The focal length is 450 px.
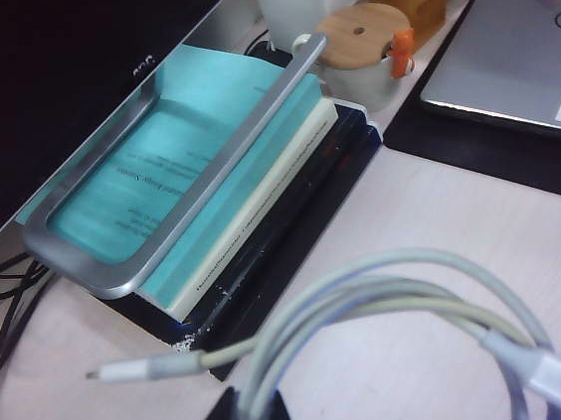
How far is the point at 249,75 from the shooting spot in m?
0.46

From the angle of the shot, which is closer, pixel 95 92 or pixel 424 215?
pixel 95 92

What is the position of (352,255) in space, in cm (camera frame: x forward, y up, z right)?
(42.0, -4.3, 6.8)

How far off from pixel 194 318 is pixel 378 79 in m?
0.30

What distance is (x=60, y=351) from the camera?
0.44 m

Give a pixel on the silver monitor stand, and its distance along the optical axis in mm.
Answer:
(199, 181), 381 mm

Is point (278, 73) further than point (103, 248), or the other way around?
point (278, 73)

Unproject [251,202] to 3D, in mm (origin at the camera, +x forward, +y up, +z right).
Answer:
(398, 7, -26)

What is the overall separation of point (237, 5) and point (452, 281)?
1.616ft

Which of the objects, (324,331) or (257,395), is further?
(324,331)

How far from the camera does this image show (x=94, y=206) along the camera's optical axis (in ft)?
1.31

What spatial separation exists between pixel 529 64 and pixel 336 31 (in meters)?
0.21

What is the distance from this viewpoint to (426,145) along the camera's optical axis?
47.0 cm

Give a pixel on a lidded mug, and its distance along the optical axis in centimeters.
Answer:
[366, 44], 46.6 centimeters

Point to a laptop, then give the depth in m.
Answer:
(526, 52), 0.484 m

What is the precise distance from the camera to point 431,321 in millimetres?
364

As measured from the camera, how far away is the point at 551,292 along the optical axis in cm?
35.3

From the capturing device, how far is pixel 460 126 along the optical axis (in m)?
0.47

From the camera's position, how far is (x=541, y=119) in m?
0.43

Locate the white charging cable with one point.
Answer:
(387, 291)

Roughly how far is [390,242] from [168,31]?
0.849 feet
